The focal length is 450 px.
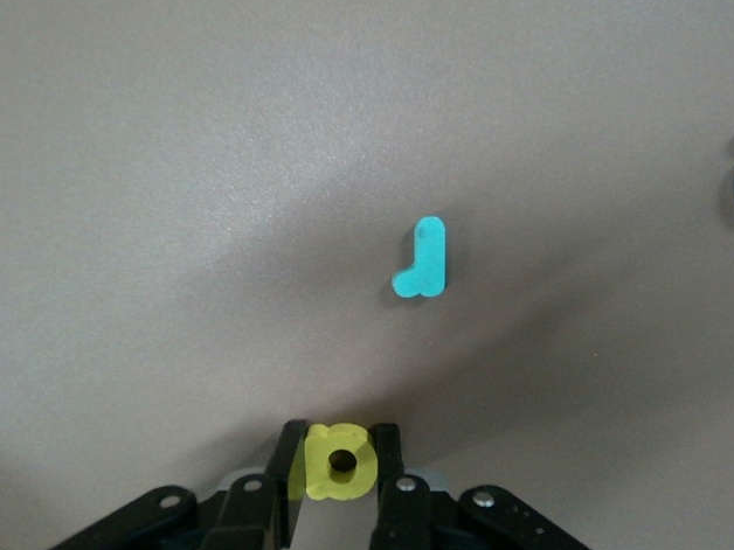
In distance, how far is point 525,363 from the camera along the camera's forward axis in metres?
0.153

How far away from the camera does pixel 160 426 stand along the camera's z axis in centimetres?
15.6

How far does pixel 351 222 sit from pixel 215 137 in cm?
5.1

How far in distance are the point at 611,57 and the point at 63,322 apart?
199mm

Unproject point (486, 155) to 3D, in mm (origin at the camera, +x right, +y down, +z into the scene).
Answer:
(38, -38, 145)

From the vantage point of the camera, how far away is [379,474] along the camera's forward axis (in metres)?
0.126

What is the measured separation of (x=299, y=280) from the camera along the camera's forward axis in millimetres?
150

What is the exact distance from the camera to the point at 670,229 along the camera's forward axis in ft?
0.484

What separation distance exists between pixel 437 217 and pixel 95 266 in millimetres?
114

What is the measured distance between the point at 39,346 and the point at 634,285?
0.661ft

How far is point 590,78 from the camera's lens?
0.467ft

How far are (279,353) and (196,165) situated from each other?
0.067 m

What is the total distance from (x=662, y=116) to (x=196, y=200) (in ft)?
0.498

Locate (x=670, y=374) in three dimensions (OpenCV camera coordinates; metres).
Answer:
(0.104, 0.034, 0.153)

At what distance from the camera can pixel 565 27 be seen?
0.462ft

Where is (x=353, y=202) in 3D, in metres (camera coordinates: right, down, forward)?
(-0.004, -0.023, 0.147)

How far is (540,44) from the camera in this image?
0.463ft

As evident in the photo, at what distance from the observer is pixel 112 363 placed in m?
0.153
